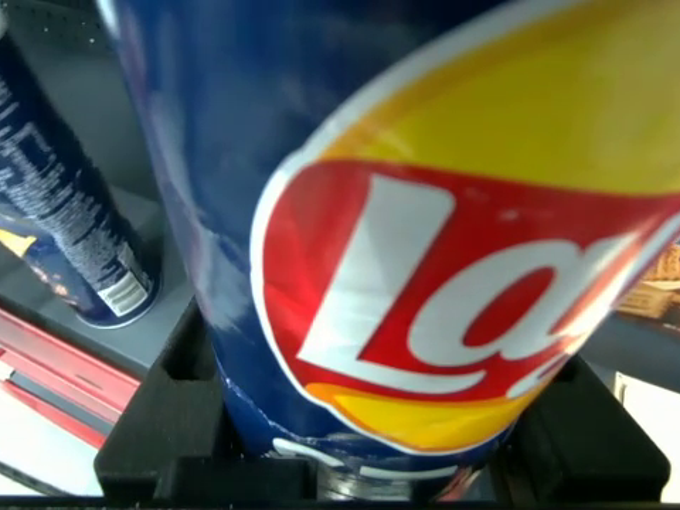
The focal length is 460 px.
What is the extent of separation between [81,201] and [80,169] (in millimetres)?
18

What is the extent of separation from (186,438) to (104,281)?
25.7 cm

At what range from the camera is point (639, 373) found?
32.3 cm

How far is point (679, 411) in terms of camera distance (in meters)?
0.303

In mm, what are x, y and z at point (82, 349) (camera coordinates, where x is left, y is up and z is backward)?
(196, -72, -344)

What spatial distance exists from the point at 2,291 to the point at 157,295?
146mm

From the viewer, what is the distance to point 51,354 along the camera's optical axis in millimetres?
358

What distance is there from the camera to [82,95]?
21.17 inches

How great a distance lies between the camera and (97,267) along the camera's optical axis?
0.283 m

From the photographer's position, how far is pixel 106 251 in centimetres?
28.4

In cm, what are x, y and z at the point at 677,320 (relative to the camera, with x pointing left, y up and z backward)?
(-21.7, -4.2, -30.4)

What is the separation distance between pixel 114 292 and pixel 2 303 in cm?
14.6

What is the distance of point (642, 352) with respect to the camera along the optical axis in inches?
13.07

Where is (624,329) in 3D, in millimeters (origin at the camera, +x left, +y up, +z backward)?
(-205, -54, -341)

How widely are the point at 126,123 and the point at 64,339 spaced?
0.264 meters

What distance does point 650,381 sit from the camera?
0.320 meters

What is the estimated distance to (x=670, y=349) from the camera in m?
0.336
